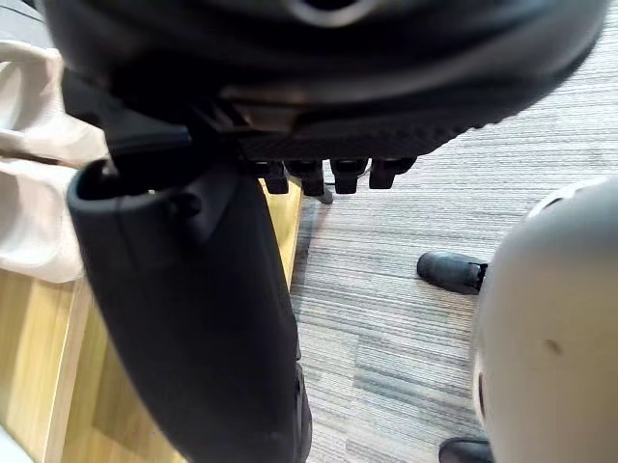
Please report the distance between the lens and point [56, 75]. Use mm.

245 mm

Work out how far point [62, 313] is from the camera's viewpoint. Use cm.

23.9 cm

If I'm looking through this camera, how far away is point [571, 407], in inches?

4.5 in

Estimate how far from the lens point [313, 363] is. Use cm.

61.2 cm

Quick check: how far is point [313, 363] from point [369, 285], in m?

0.205 m

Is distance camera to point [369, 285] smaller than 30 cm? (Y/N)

N

